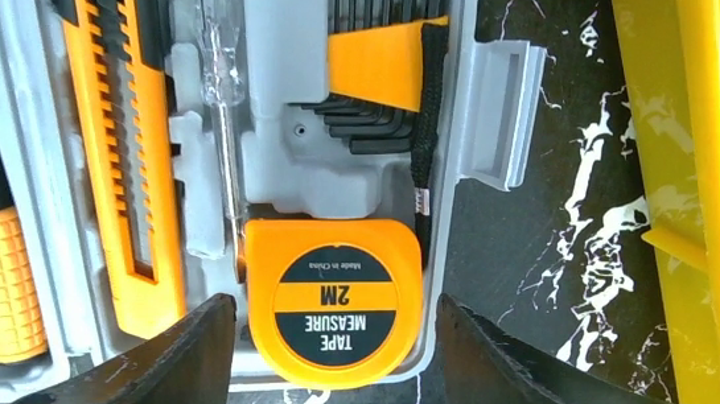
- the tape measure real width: 57 mm
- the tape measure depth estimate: 169 mm
